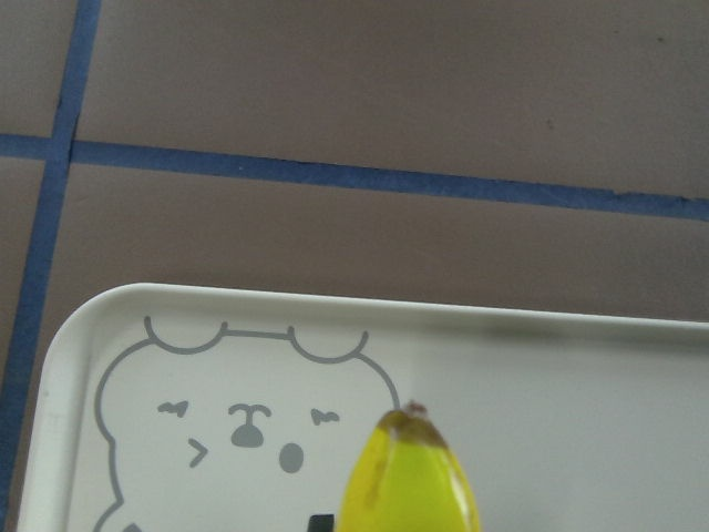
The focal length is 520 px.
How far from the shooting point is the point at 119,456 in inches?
7.38

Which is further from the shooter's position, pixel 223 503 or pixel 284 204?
pixel 284 204

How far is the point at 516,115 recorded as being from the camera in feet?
0.74

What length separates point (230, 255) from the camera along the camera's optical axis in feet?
0.68

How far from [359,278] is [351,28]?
113 mm

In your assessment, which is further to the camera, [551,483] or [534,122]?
[534,122]

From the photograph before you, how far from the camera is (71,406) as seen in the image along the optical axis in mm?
187

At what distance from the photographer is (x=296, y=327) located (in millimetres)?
200

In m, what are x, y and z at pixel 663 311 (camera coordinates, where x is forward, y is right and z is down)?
(0.211, 0.126, 0.018)

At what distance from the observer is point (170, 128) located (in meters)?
0.21

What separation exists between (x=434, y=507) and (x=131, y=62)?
21.2 cm

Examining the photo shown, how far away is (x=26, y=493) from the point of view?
0.18 metres

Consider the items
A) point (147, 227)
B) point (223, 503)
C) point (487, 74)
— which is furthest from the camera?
point (487, 74)

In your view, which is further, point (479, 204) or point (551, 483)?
point (479, 204)

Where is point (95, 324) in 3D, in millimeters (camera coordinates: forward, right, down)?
(192, -97, 21)

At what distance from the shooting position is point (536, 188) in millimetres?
219

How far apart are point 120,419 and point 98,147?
0.359 feet

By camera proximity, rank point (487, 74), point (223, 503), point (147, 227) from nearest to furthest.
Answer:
point (223, 503) → point (147, 227) → point (487, 74)

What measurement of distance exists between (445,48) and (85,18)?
15.8 centimetres

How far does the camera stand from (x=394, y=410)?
0.639 ft

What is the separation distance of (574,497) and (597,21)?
20.6 cm

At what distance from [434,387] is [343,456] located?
43 millimetres

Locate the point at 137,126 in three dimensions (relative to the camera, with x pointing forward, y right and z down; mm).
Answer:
(214, -90, -59)
